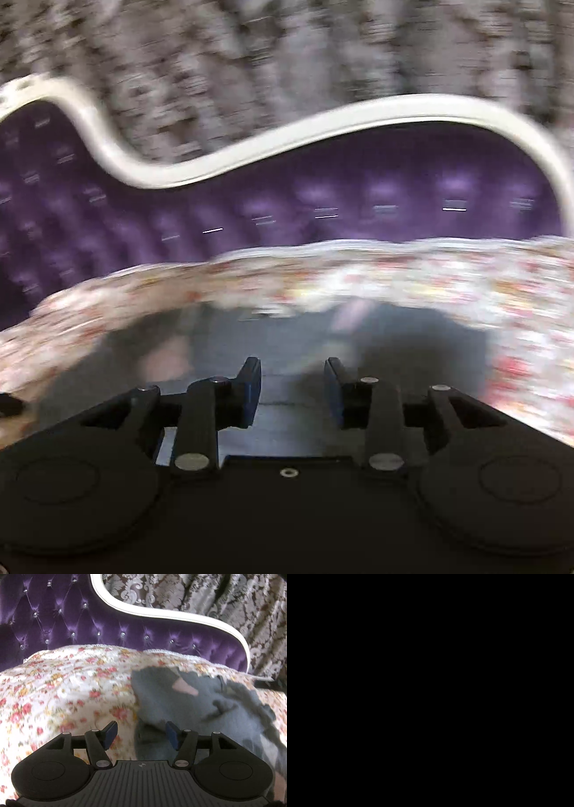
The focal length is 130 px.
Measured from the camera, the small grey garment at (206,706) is 25 centimeters away.
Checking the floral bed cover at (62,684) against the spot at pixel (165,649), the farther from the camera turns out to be the spot at pixel (165,649).
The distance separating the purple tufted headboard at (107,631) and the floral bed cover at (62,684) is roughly 30 centimeters.
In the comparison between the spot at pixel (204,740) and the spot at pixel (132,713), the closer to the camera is the spot at pixel (204,740).
